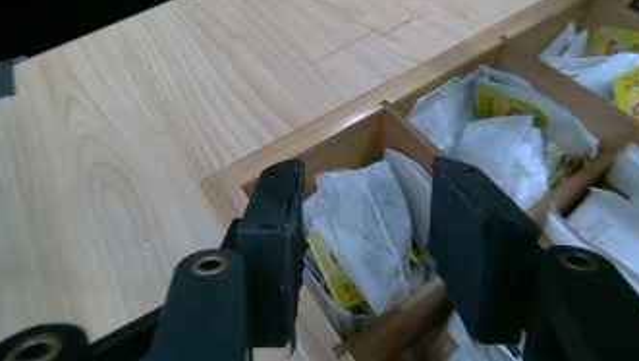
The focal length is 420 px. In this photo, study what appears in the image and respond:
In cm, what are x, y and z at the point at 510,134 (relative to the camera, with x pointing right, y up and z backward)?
(7.4, 1.8, -15.9)

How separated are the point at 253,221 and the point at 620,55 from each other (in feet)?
0.670

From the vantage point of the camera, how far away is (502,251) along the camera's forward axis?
0.223 feet

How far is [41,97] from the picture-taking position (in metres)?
0.309

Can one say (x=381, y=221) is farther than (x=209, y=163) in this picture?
No

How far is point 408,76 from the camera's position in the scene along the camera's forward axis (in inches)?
7.04

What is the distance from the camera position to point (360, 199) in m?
0.156

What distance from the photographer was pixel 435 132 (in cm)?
19.0

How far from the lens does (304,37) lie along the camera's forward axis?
1.050 feet

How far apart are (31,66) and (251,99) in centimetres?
18.9

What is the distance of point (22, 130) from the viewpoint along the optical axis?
29.1cm

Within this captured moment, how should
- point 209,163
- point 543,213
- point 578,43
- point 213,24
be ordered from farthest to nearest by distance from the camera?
point 213,24 → point 209,163 → point 578,43 → point 543,213

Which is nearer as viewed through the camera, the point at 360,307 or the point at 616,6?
the point at 360,307

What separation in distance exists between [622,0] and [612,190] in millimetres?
114

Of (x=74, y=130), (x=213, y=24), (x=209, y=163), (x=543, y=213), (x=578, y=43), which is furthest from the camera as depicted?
(x=213, y=24)

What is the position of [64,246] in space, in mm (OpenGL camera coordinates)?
(-140, -36, -235)

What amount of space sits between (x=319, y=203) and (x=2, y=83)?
0.989 ft

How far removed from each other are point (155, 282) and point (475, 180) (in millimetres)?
184

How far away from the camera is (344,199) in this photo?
6.02 inches

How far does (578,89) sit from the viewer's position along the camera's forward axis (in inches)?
6.52

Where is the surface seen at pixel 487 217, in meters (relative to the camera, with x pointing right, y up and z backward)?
(0.028, -0.006, -0.070)

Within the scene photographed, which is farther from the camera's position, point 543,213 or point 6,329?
point 6,329

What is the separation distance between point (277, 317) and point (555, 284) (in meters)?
0.044
